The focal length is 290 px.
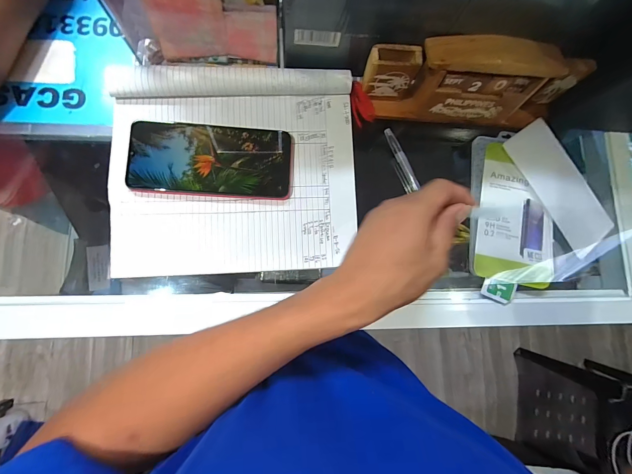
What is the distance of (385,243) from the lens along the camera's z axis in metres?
0.231

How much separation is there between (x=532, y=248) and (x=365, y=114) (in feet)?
0.797

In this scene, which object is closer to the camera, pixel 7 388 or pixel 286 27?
pixel 286 27

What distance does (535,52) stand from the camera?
27.9cm

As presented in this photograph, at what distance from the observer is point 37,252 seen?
1197 millimetres

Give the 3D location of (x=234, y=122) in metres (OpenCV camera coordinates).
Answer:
(-0.087, -0.123, 0.315)

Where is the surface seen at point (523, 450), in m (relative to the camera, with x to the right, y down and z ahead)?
(0.840, 0.864, 1.186)

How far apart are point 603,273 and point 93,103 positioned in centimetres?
64.0

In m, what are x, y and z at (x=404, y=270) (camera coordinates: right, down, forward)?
(0.067, 0.026, 0.223)

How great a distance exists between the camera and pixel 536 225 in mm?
336

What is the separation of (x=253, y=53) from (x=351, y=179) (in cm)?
16.6

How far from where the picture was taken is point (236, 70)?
11.90 inches

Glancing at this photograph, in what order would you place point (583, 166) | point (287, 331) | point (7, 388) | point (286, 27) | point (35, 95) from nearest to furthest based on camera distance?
point (287, 331)
point (286, 27)
point (35, 95)
point (583, 166)
point (7, 388)

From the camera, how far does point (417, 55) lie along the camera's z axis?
0.939 feet

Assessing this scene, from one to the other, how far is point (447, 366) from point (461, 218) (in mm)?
1313

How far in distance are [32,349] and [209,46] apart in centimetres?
150.5

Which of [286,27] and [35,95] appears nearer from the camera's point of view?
[286,27]

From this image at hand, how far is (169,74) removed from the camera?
0.978ft

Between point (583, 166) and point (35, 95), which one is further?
point (583, 166)

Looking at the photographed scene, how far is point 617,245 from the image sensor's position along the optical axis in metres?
0.358

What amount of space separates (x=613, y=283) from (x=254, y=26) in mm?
507

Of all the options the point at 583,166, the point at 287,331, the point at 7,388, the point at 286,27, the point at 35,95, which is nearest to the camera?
the point at 287,331

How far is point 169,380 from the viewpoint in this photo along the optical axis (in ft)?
0.716
